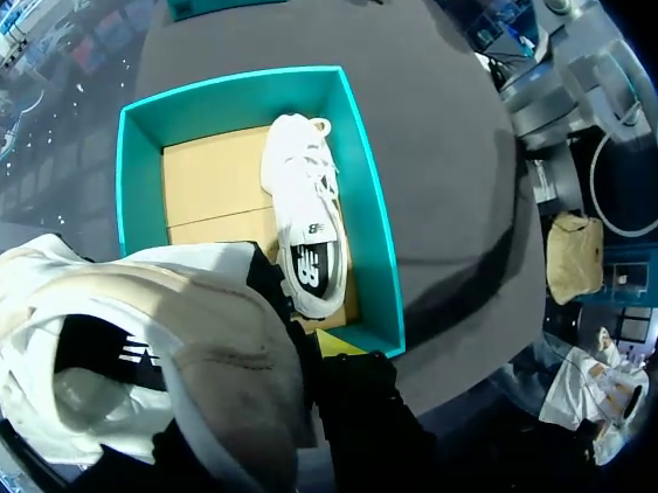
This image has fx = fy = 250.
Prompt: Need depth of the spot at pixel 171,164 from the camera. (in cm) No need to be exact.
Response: 34

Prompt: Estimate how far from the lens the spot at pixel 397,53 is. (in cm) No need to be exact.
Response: 45

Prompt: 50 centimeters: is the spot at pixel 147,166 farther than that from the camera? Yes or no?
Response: No

